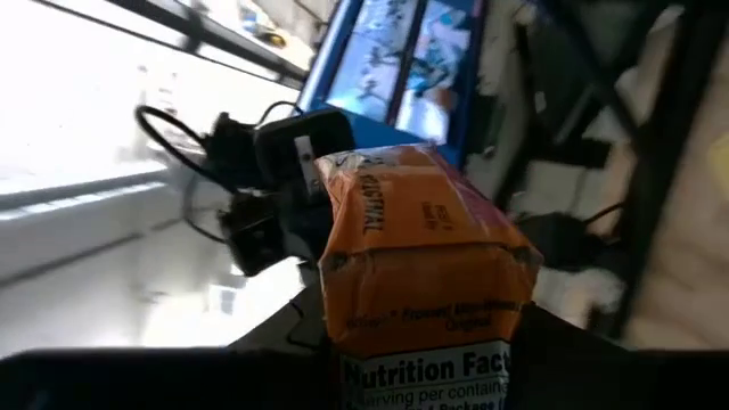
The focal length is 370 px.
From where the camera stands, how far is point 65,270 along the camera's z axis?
2523 millimetres

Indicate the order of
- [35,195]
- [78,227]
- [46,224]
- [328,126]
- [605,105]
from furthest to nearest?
[78,227] > [46,224] > [35,195] > [605,105] > [328,126]

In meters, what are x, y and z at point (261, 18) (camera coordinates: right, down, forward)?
(-1.376, -2.449, 4.736)

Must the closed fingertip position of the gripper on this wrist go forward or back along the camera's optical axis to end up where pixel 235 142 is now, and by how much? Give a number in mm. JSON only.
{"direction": "forward", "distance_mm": 205}

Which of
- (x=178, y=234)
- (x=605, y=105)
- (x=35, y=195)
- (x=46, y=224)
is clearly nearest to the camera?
(x=605, y=105)

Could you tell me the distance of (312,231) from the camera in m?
0.252

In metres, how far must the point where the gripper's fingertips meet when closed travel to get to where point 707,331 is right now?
0.492

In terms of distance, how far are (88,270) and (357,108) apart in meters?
2.805

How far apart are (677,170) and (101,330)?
3.652 meters

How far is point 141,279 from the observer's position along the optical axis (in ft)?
10.518

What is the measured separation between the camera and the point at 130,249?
302.8 cm

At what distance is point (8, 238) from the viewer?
2.151 metres

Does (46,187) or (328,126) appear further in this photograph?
(46,187)

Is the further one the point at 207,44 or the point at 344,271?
the point at 207,44

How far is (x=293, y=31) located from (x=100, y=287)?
3.656 m

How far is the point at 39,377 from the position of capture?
3.5 centimetres

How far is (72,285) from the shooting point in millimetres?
2603

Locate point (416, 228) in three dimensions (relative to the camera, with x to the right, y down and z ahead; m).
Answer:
(0.009, 0.004, 0.069)

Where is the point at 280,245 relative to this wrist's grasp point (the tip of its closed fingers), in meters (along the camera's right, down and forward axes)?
(-0.081, 0.011, 0.193)

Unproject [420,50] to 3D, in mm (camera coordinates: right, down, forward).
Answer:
(147, -436, 1018)

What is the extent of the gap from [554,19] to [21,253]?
3000mm

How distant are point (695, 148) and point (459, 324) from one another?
58.8 centimetres

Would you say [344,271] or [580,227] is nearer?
[344,271]

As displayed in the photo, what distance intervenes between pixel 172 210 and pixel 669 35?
3.634 metres

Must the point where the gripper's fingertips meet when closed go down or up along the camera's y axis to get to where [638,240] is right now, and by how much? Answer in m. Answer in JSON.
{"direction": "down", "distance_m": 0.029}

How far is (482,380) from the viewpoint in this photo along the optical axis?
66mm

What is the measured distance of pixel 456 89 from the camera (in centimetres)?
97.9
